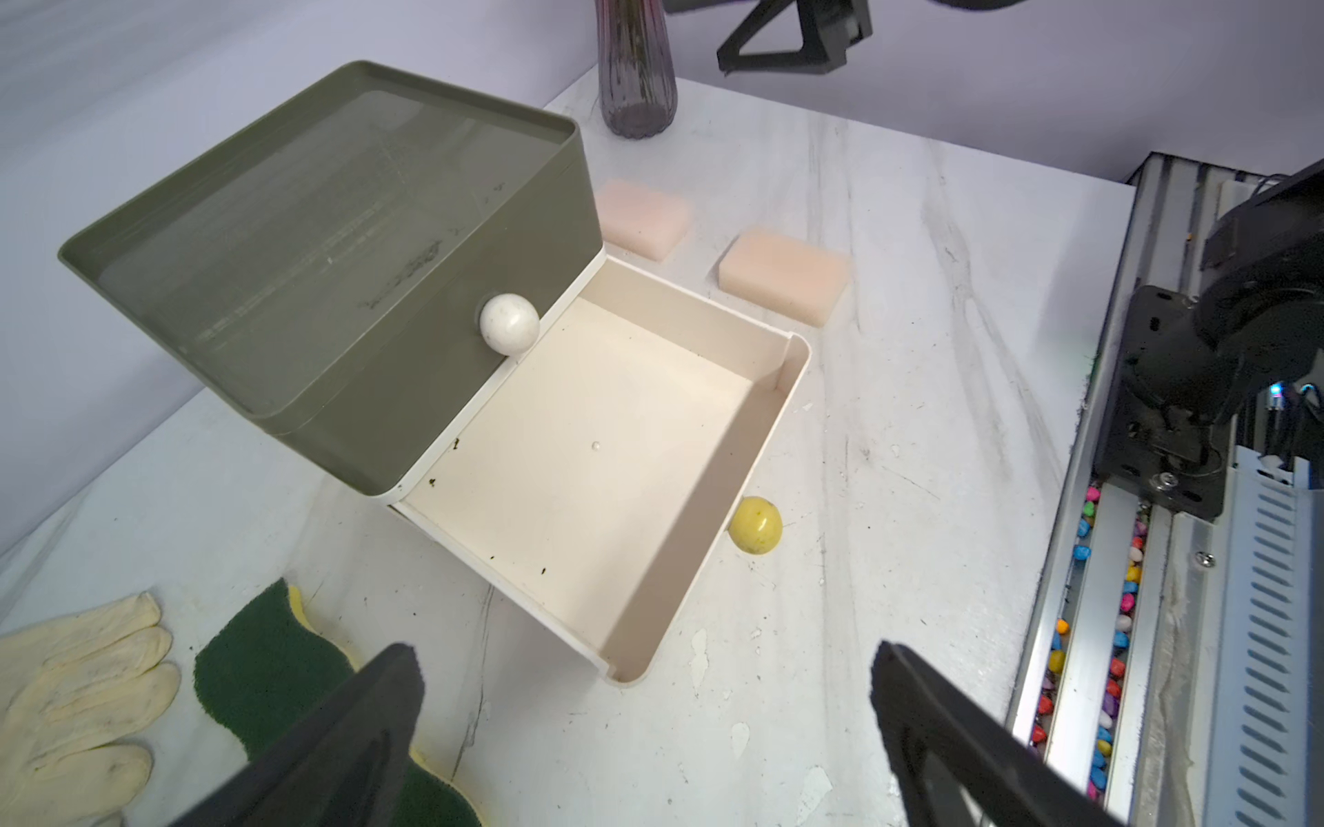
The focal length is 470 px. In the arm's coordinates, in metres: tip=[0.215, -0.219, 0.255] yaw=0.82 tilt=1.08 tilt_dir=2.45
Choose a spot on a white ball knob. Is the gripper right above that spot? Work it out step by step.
White ball knob: pixel (507, 320)
Where the gripper would land: (692, 722)
Gap right in the picture ≈ -0.075 m
Gap up in the picture ≈ 0.150 m
Picture right, in the arm's axes = (cos(yaw), sin(yaw)) = (cos(0.82), sin(0.82)) = (0.682, 0.731)
Picture up, in the arm's axes = (-sin(yaw), cos(yaw)) = (-0.731, 0.682)
Move = gap right × picture right + gap up × picture up = -0.075 × (0.682, 0.731) + 0.150 × (-0.731, 0.682) = (-0.161, 0.047) m
Goal = tip + move = (0.215, -0.219) + (-0.161, 0.047) = (0.054, -0.172) m
Length of the move = √((-0.161)² + 0.047²) = 0.168 m
Lined up (within 0.02 m)? 0.168 ≥ 0.02, so no
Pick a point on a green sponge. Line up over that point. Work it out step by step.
Green sponge: pixel (269, 670)
Where the gripper would land: (692, 722)
Gap right in the picture ≈ -0.279 m
Gap up in the picture ≈ 0.029 m
Picture right, in the arm's axes = (cos(yaw), sin(yaw)) = (cos(0.82), sin(0.82)) = (0.682, 0.731)
Picture up, in the arm's axes = (-sin(yaw), cos(yaw)) = (-0.731, 0.682)
Move = gap right × picture right + gap up × picture up = -0.279 × (0.682, 0.731) + 0.029 × (-0.731, 0.682) = (-0.211, -0.184) m
Goal = tip + move = (0.215, -0.219) + (-0.211, -0.184) = (0.004, -0.403) m
Length of the move = √((-0.211)² + (-0.184)²) = 0.280 m
Already lined up (within 0.02 m)? 0.280 ≥ 0.02, so no
